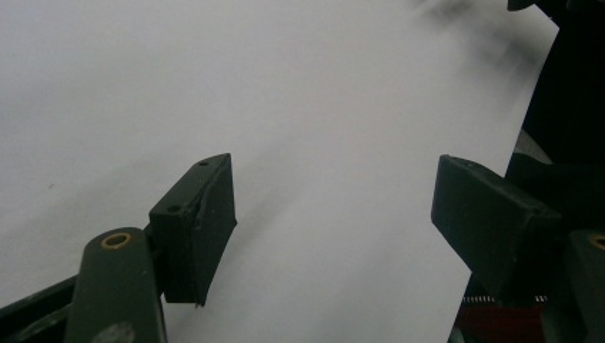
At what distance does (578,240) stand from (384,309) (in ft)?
0.37

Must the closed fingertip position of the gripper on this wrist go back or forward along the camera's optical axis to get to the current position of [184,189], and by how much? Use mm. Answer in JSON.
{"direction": "back", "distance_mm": 36}

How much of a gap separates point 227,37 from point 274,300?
0.16 m

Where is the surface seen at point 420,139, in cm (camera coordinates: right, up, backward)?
(8.6, 2.4, -22.6)

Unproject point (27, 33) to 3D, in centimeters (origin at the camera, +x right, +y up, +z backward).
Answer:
(-13.0, 6.5, -14.6)

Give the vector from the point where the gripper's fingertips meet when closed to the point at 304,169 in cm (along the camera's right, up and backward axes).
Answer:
(-0.9, 0.3, -6.4)

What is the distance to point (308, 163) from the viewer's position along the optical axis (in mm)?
178

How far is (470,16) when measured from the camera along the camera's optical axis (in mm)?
347

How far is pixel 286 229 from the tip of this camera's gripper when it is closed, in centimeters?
5.5

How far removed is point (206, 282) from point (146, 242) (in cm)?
1.9

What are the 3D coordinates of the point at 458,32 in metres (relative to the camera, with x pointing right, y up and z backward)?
(0.162, 0.145, -0.320)

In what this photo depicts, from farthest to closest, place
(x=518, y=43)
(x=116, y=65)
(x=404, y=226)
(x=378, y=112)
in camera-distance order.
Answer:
(x=518, y=43) → (x=378, y=112) → (x=404, y=226) → (x=116, y=65)

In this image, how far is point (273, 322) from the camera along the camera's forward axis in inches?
5.35

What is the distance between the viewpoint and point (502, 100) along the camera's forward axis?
29.8 cm

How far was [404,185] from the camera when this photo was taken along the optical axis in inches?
7.91

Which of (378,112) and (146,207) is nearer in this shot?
(146,207)

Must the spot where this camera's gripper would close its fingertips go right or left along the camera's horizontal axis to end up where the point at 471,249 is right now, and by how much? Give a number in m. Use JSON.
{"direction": "right", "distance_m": 0.037}

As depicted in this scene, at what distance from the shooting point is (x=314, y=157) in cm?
18.1

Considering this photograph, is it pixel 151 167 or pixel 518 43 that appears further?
pixel 518 43

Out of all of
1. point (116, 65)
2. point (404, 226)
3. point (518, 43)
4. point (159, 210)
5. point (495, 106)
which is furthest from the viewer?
point (518, 43)

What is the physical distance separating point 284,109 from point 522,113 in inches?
10.15

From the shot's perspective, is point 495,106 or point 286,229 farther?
point 495,106

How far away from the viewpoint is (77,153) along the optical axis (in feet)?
0.44

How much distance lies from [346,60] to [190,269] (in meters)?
0.20

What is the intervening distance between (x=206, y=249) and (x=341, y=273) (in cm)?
9.9

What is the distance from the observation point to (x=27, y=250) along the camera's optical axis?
0.372 feet

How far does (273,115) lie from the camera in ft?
0.60
